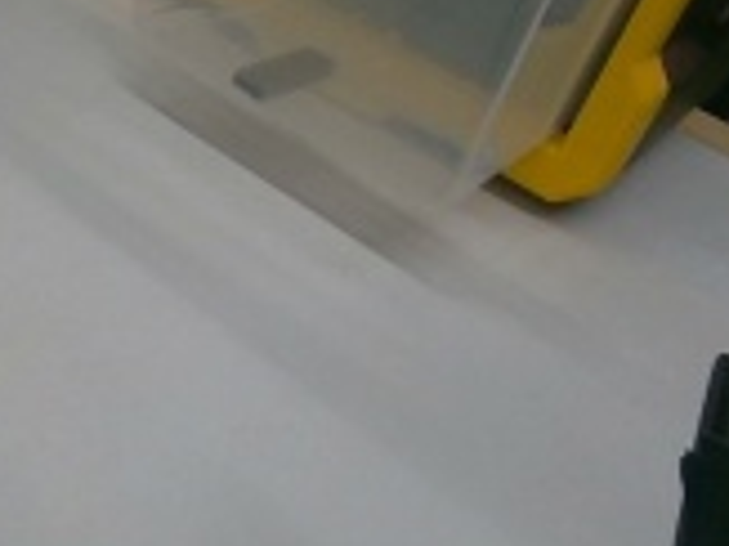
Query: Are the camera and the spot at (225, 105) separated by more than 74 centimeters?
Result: no
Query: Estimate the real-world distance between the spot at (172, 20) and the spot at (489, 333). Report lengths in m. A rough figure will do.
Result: 0.13 meters
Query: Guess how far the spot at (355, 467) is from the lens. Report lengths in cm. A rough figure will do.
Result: 21 centimeters
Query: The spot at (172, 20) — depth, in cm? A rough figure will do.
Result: 29 centimeters
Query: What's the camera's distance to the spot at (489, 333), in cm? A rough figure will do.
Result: 27 centimeters
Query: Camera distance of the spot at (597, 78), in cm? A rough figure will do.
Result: 32 centimeters
